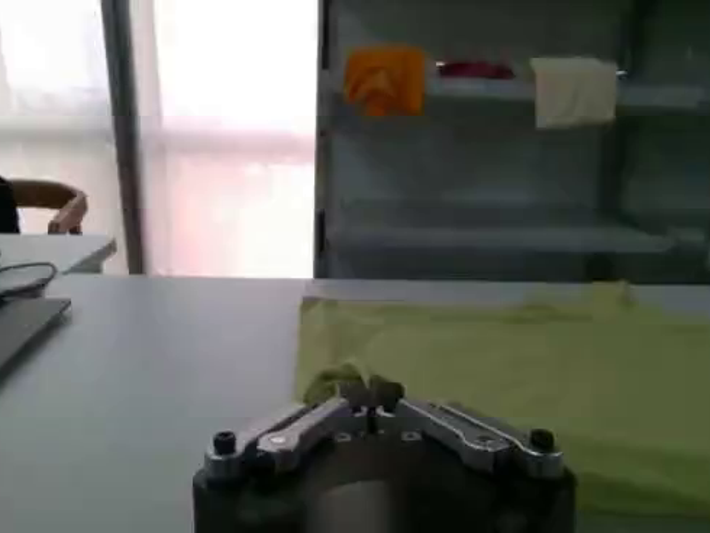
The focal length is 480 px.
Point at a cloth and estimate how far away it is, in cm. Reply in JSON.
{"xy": [574, 80], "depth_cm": 110.3}
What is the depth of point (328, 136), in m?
1.468
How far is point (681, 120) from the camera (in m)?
1.417
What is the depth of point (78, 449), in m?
0.314
